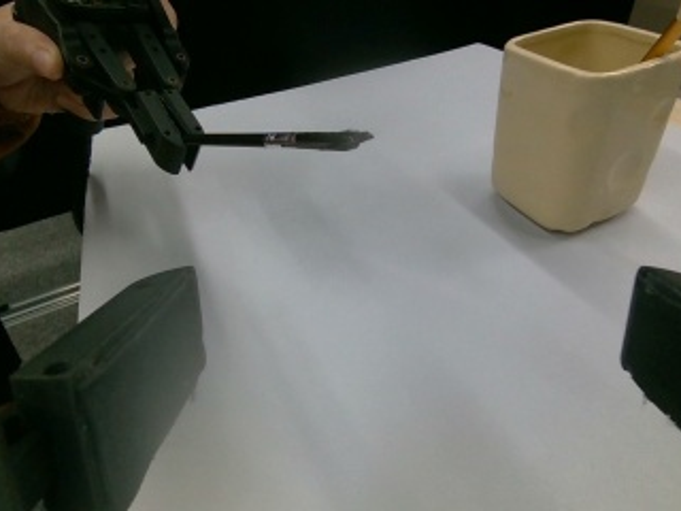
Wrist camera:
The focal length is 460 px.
the surface at (399, 120) camera distance = 18.2 inches
the surface at (418, 103) camera distance = 19.3 inches
the surface at (154, 248) camera distance = 13.6 inches
the surface at (56, 294) camera distance = 55.9 inches
the surface at (533, 305) camera distance = 10.2 inches
the surface at (669, 441) camera distance = 7.6 inches
